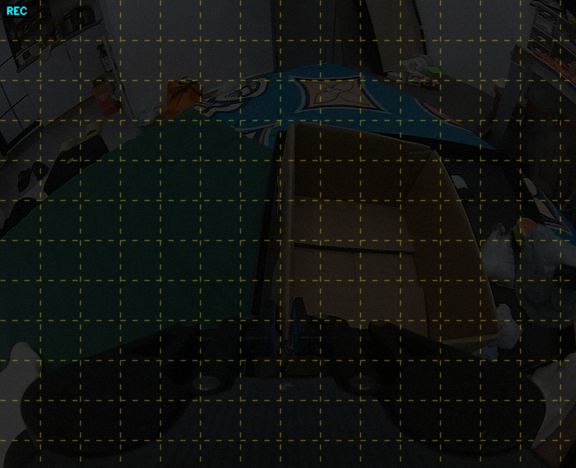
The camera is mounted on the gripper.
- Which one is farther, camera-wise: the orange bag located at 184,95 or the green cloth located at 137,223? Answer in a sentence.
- Of the orange bag located at 184,95 and the green cloth located at 137,223, the one sitting further away is the orange bag.
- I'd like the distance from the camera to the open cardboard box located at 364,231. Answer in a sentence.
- Along the camera's viewing axis, the open cardboard box located at 364,231 is 272 mm out.
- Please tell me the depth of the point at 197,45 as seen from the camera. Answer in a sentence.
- The picture puts the point at 197,45 at a depth of 1103 mm.
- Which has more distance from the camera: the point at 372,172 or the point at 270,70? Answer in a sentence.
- Of the two, the point at 270,70 and the point at 372,172, the farther is the point at 270,70.
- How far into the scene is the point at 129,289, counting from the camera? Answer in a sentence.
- The camera sees the point at 129,289 at a depth of 274 mm.
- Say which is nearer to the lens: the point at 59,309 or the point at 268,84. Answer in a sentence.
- From the camera's viewpoint, the closer of the point at 59,309 and the point at 268,84 is the point at 59,309.
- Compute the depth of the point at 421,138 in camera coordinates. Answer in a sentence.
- In camera coordinates, the point at 421,138 has a depth of 346 mm.
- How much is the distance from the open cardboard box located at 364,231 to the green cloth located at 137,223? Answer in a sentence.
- The open cardboard box located at 364,231 and the green cloth located at 137,223 are 292 mm apart.
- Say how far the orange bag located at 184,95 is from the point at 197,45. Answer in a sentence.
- From the orange bag located at 184,95 to the point at 197,45 it is 354 mm.
